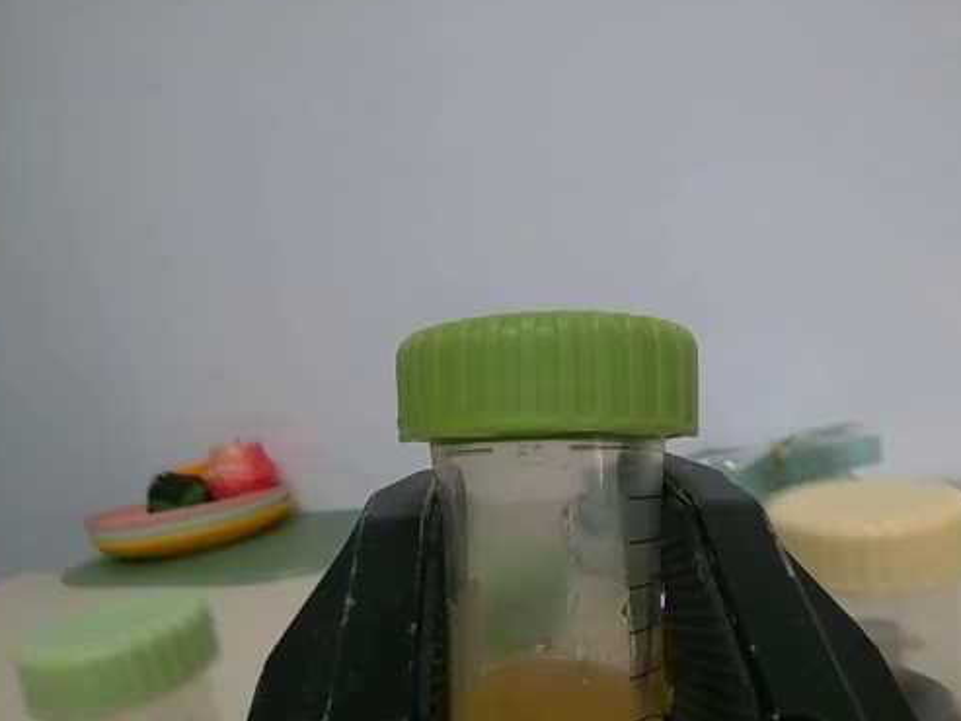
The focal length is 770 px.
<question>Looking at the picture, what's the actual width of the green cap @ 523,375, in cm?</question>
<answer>1.3 centimeters</answer>
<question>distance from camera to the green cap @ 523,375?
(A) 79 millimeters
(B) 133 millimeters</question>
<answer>A</answer>
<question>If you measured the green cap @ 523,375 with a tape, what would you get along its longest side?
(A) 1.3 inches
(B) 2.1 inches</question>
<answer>A</answer>
